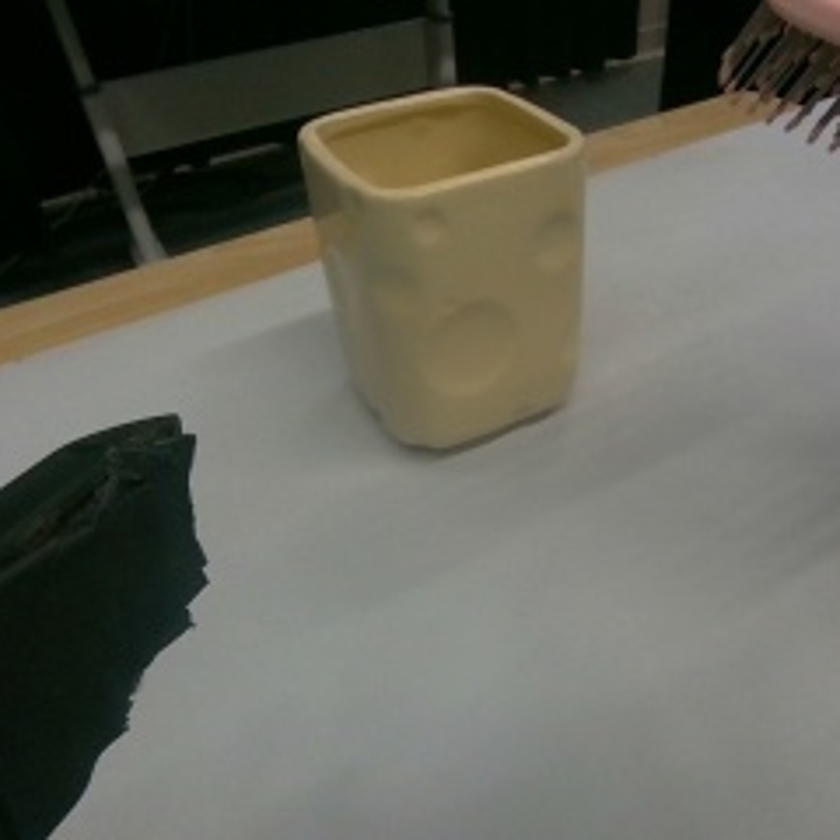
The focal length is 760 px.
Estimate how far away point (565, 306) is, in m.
0.279
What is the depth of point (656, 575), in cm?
25.3
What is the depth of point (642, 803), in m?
0.199
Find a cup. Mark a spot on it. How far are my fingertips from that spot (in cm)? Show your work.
Where the fingertips would meet: pixel (561, 471), depth ≈ 11.4 cm
Cup: pixel (467, 288), depth ≈ 25.2 cm
Forward = object depth - fingertip depth = 25.2 - 11.4 = 13.8 cm
Right of the fingertips ≈ -2.0 cm
Down from the fingertips ≈ -5.1 cm
Total distance = √(forward² + right² + down²) = √(13.8² + (-2.0)² + (-5.1)²) = 14.8 cm
